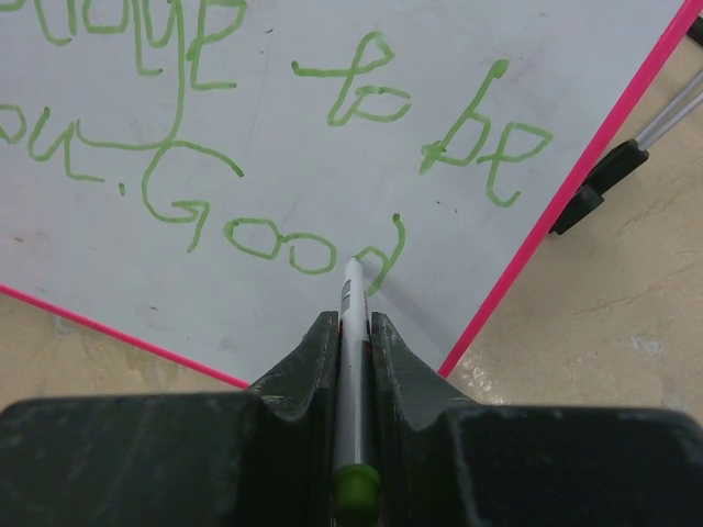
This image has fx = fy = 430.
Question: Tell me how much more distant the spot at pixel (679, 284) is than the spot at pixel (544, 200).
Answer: 7.7 cm

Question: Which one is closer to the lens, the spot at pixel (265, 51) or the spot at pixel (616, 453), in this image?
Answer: the spot at pixel (616, 453)

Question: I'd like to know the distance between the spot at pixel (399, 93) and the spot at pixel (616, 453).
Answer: 16.2 cm

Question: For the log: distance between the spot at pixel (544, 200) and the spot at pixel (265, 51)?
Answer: 13.0 cm

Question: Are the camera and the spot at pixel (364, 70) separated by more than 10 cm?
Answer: yes

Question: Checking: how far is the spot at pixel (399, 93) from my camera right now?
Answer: 17.1 cm

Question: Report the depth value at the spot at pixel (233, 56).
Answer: 17.2 cm

